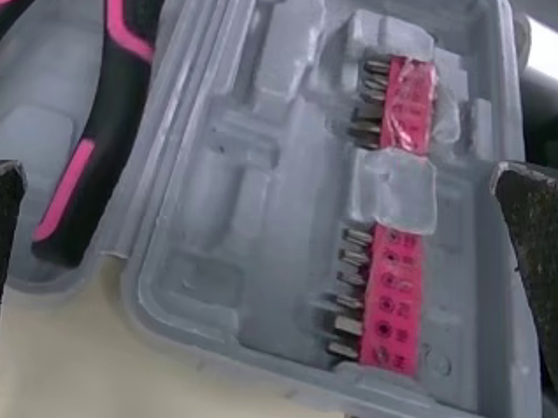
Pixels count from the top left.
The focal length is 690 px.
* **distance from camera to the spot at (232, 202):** 218 mm
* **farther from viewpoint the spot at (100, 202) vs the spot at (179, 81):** the spot at (179, 81)
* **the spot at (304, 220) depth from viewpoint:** 225 mm
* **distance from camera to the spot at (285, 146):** 236 mm
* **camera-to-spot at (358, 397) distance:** 185 mm
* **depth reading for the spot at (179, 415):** 187 mm
